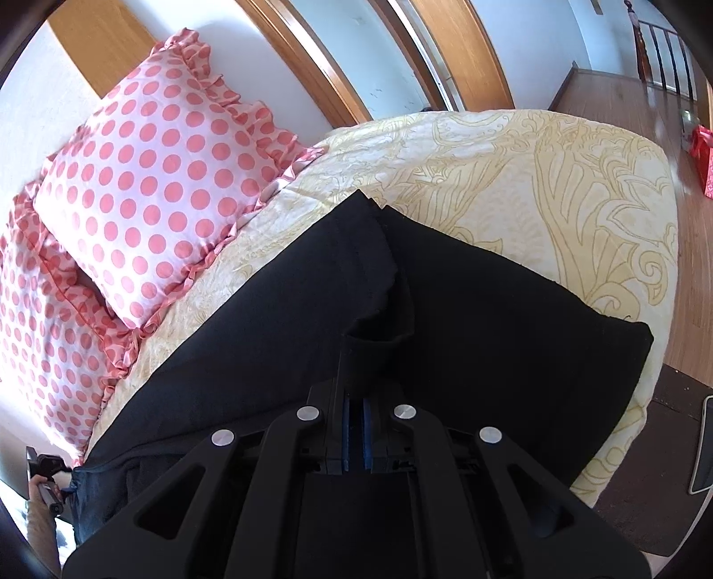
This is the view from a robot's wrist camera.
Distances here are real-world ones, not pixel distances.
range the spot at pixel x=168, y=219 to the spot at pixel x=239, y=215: 4.1 in
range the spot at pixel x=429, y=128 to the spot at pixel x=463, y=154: 3.2 in
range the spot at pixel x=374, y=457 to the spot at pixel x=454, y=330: 2.7 in
